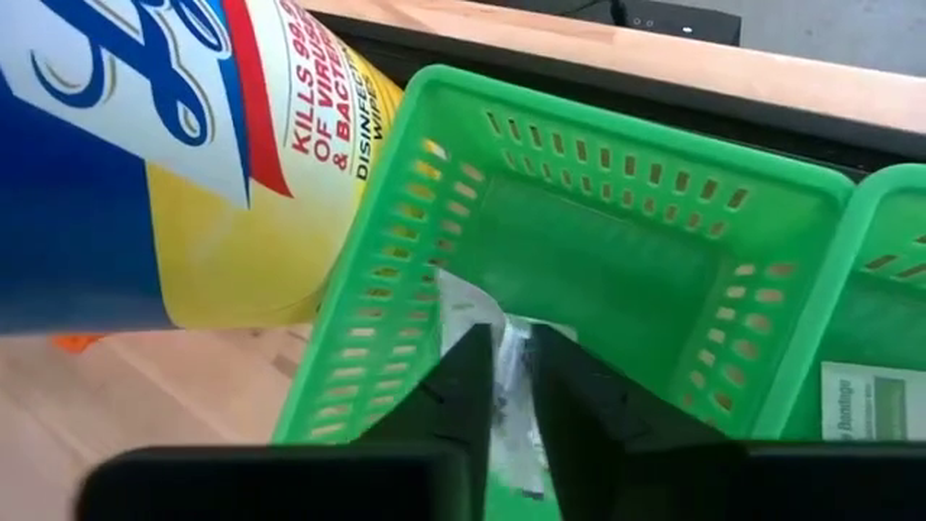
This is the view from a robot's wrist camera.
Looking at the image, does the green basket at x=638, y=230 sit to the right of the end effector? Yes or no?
yes
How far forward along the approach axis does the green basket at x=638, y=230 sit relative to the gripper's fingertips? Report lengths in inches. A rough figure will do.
2 in ahead.
